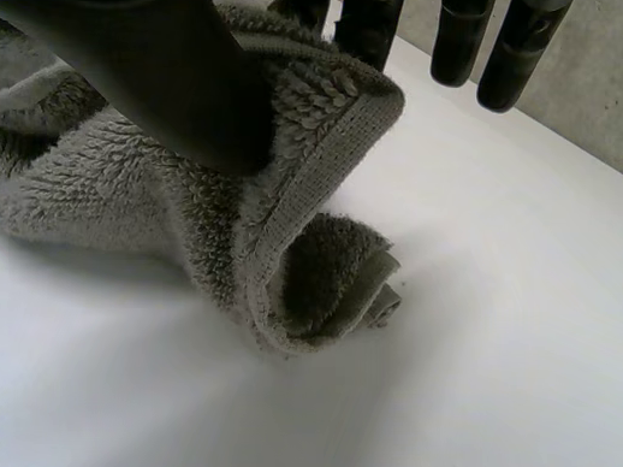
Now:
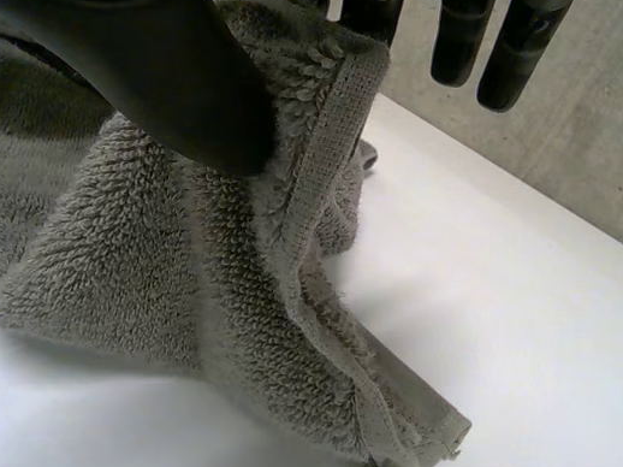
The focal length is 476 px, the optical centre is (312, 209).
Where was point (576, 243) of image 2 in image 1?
[557, 160]
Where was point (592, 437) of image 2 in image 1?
[544, 322]
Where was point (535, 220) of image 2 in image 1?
[517, 139]
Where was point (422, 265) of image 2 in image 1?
[393, 171]
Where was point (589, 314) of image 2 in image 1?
[559, 221]
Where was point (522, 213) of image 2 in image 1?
[504, 132]
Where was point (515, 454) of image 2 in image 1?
[465, 332]
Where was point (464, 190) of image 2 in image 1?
[446, 109]
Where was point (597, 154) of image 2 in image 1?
[584, 73]
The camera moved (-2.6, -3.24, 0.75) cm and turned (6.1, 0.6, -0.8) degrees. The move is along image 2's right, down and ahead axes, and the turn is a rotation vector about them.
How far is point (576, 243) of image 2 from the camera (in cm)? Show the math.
Same point in image 1: (557, 160)
Lens distortion: small
Corrected for the turn = (557, 160) rotated by (-6.1, -0.6, 0.8) degrees = (550, 214)
Disparity in y = 214 - 243 = -29 px
Pixels from centre = 214 - 209 = 5 px
Depth = (focal length * move down - pixels from centre * move ahead) / disparity = (476 * (-3.24) - 5 * 0.75) / (-29) = (-1542.24 - 3.75) / (-29) = -1545.99 / (-29) = 53.3 cm
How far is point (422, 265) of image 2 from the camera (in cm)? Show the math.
Same point in image 1: (393, 171)
Lens distortion: small
Corrected for the turn = (393, 171) rotated by (-6.1, -0.6, 0.8) degrees = (388, 223)
Disparity in y = 223 - 265 = -42 px
Pixels from centre = 223 - 209 = 14 px
Depth = (focal length * move down - pixels from centre * move ahead) / disparity = (476 * (-3.24) - 14 * 0.75) / (-42) = (-1542.24 - 10.5) / (-42) = -1552.74 / (-42) = 37.0 cm
